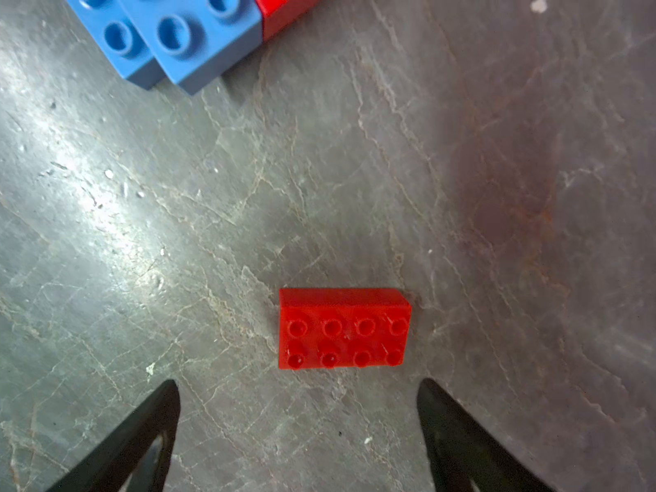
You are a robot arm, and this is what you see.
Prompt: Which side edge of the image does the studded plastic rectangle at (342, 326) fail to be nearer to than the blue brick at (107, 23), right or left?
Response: Left.

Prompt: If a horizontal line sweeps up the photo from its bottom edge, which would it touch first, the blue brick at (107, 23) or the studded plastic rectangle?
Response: The studded plastic rectangle.

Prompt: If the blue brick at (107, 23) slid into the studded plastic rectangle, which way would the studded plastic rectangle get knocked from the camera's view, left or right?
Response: Right.

